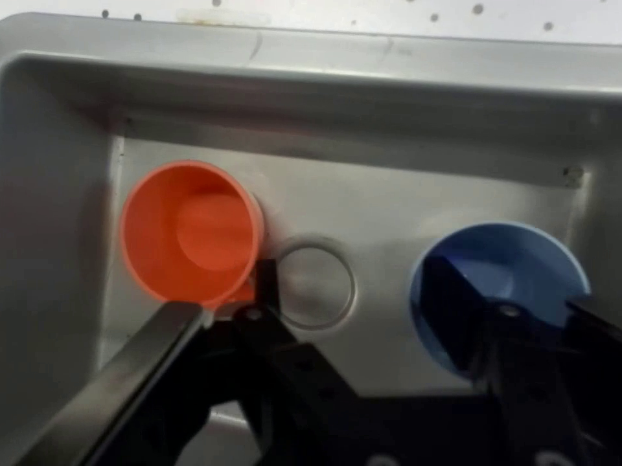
Q1. So how far away from us is the metal sink at <315, 48> in this picture?
A1. 5.8 inches from the camera.

Q2. Quick one: depth of the point at <512, 173>?
A2. The depth is 8.1 inches.

Q3. Which one is farther, camera-wise: the point at <547, 94> or the orange cup at <184, 227>?
A3. The orange cup at <184, 227> is further away.

